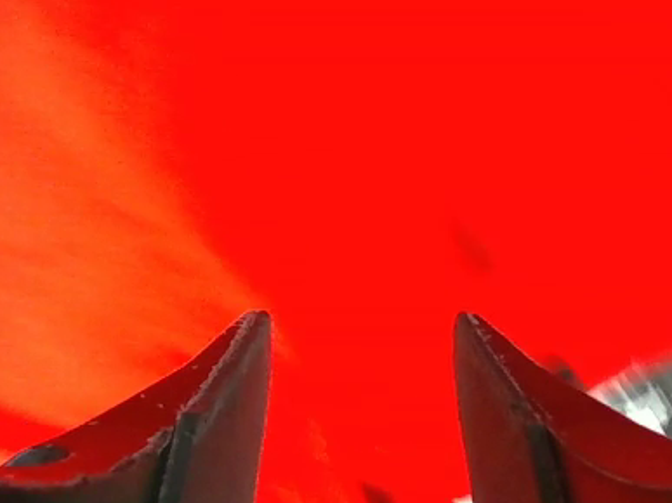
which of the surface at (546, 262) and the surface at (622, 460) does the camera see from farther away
the surface at (546, 262)
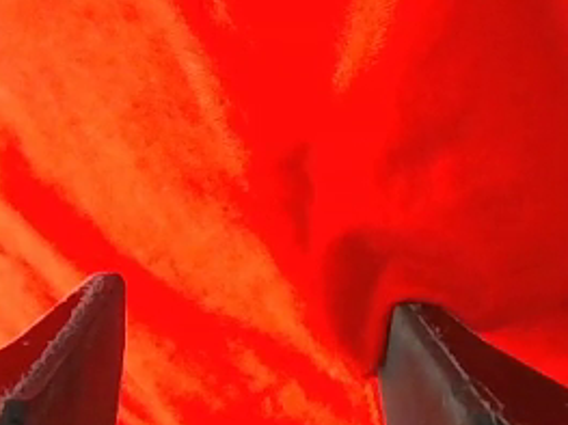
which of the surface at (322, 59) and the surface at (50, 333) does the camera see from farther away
the surface at (322, 59)
